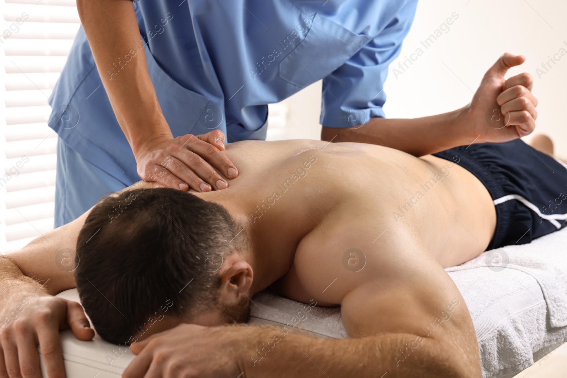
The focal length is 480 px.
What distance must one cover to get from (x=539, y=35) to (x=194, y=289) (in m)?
2.08

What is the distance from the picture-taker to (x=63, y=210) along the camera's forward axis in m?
1.45

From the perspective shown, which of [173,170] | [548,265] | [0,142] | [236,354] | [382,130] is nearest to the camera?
[236,354]

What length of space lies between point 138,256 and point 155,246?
29 mm

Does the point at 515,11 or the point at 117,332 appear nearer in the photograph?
the point at 117,332

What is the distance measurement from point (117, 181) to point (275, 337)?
812 mm

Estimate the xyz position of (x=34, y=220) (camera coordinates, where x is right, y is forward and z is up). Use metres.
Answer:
(-1.08, 2.09, -0.14)

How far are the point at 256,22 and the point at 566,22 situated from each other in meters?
1.56

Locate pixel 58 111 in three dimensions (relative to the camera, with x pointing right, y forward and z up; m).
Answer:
(-0.62, 1.32, 0.21)

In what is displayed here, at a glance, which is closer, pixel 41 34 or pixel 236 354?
pixel 236 354

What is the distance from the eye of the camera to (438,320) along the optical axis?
29.1 inches

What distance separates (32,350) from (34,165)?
155cm

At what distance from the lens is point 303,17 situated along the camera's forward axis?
128 centimetres

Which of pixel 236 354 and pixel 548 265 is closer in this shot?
pixel 236 354

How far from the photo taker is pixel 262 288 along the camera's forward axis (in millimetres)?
964

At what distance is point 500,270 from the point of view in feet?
3.72

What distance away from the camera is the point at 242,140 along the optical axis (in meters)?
1.28

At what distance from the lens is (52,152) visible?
2140mm

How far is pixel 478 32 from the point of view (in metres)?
2.33

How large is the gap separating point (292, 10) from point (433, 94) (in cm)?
153

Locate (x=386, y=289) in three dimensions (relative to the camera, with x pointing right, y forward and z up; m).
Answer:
(0.16, 0.77, -0.16)

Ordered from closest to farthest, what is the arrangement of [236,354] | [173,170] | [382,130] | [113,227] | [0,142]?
[236,354], [113,227], [173,170], [382,130], [0,142]

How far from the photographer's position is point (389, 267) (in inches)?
31.5
